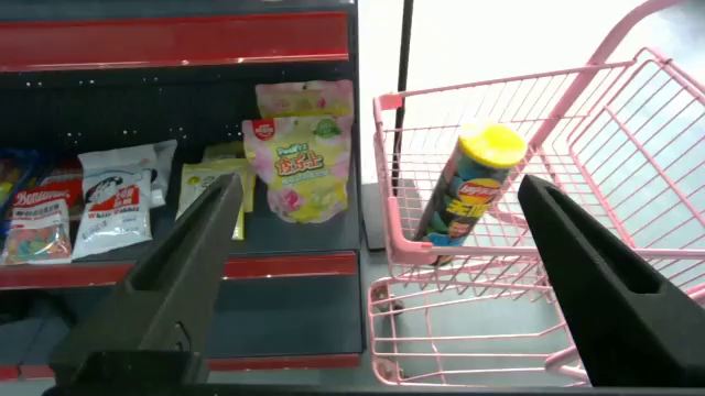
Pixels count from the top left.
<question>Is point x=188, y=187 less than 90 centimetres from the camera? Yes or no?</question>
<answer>yes</answer>
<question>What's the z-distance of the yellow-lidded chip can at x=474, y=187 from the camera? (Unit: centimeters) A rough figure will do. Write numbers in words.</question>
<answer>thirty-eight centimetres</answer>
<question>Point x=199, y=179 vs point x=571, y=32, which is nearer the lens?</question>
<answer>point x=199, y=179</answer>
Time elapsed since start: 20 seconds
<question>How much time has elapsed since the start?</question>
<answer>20 seconds have elapsed since the start.</answer>
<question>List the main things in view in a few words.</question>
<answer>Shelves, snack bags, pink cart, lidded can, gripper jaws</answer>
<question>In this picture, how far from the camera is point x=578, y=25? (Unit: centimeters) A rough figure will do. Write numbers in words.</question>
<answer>two hundred forty-one centimetres</answer>
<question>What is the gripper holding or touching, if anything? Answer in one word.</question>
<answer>Nothing</answer>
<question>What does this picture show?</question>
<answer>A robot gripper's open jaws are in front of a dark shelf of snack bags and a pink wire shopping cart with a yellow-lidded can in it.</answer>
